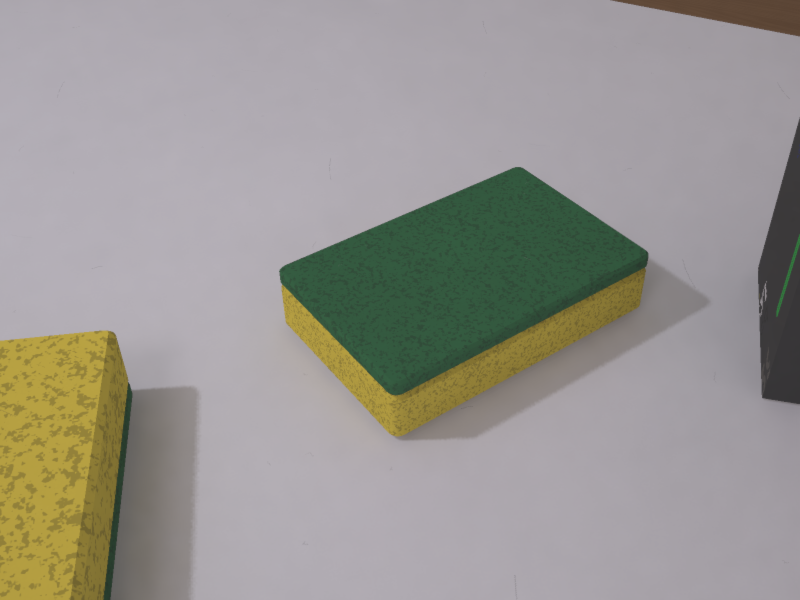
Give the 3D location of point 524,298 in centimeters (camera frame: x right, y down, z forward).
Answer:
(4.1, 0.0, 32.3)

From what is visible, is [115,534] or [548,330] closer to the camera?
[115,534]

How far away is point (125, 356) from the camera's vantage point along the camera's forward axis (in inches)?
13.50

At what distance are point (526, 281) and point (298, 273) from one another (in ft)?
0.255

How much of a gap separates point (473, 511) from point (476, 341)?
5.3 centimetres

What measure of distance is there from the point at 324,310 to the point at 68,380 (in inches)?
3.23

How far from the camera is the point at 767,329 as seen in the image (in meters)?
0.329

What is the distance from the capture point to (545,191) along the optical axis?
37.0 cm

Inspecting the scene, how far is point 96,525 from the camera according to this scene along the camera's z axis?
26.1 cm

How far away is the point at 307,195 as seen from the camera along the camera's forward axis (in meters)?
0.416

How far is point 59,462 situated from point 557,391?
0.516 feet

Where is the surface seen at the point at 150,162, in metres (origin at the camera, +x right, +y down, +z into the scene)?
(-0.112, -0.062, 0.439)

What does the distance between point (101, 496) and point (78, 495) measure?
0.034ft

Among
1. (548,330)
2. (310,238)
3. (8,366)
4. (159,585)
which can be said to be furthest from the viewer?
(310,238)

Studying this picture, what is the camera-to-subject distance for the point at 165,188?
1.387 feet

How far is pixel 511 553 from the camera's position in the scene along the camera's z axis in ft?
0.911

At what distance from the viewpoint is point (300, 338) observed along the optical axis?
345 mm

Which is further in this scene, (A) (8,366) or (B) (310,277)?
(B) (310,277)

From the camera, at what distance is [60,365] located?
0.298 meters

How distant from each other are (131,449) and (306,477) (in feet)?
0.190

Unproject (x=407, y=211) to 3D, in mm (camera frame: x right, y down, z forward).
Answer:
(3, -37, 406)

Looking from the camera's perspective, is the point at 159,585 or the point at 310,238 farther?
the point at 310,238

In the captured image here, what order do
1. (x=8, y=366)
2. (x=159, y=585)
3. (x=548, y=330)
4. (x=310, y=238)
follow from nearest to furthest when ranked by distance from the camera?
1. (x=159, y=585)
2. (x=8, y=366)
3. (x=548, y=330)
4. (x=310, y=238)
